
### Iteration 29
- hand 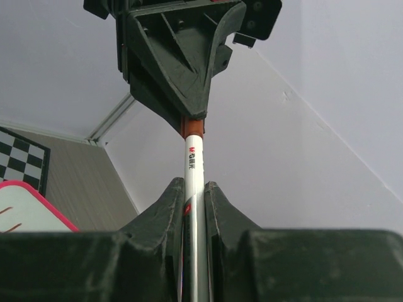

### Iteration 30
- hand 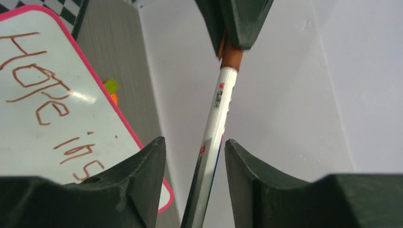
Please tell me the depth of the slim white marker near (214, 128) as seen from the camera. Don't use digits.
eleven centimetres
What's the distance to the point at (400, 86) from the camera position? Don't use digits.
fifty-four centimetres
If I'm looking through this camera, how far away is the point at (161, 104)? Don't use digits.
eighty-three centimetres
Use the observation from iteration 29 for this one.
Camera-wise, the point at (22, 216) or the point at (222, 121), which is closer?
the point at (22, 216)
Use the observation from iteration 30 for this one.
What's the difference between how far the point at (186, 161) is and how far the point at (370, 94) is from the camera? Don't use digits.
twenty-two centimetres
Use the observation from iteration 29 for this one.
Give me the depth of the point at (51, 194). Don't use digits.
sixty-four centimetres
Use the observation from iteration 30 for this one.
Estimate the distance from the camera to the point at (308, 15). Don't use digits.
sixty-two centimetres
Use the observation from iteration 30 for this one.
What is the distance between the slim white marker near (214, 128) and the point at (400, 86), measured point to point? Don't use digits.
sixty-eight centimetres
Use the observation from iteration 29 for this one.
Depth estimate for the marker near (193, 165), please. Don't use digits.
fourteen centimetres
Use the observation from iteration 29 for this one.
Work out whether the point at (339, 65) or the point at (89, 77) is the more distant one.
the point at (89, 77)
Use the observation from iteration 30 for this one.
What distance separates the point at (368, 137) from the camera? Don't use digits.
fifty-six centimetres
